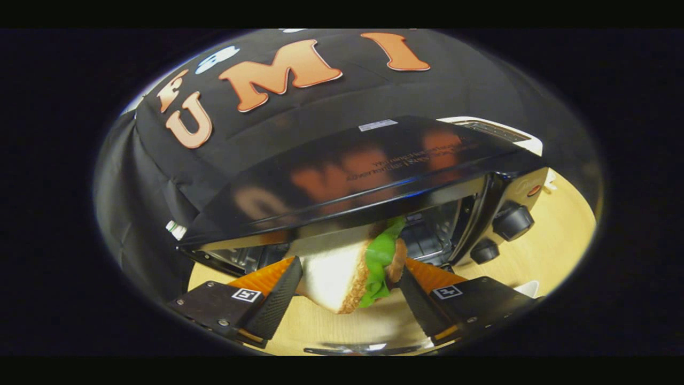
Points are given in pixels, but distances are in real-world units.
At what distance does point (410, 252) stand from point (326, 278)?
5.11 inches

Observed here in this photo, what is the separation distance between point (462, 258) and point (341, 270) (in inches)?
5.13

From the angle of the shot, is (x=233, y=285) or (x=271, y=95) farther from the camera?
(x=271, y=95)

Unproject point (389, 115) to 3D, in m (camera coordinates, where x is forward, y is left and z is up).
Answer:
(0.501, -0.142, 0.318)

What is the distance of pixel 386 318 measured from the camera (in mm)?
176

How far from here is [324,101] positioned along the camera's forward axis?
45.6cm

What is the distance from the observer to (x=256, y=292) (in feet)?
0.24

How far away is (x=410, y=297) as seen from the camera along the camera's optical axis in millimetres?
97

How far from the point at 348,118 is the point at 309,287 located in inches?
21.45

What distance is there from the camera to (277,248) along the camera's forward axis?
0.941 feet

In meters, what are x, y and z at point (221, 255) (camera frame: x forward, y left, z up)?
(0.182, 0.169, -0.088)

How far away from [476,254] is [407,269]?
0.284 feet

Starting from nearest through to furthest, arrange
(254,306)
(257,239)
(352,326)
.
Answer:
(254,306)
(257,239)
(352,326)

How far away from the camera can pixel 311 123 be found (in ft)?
1.70

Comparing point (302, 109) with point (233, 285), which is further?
point (302, 109)

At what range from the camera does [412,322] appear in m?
0.16

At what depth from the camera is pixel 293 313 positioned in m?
0.22

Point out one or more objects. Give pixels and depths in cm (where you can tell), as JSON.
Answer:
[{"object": "shiny curved bar", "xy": [368, 349]}, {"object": "wire rack", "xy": [427, 235]}, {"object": "sandwich", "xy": [342, 272], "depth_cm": 12.3}, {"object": "toaster oven", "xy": [363, 176]}]
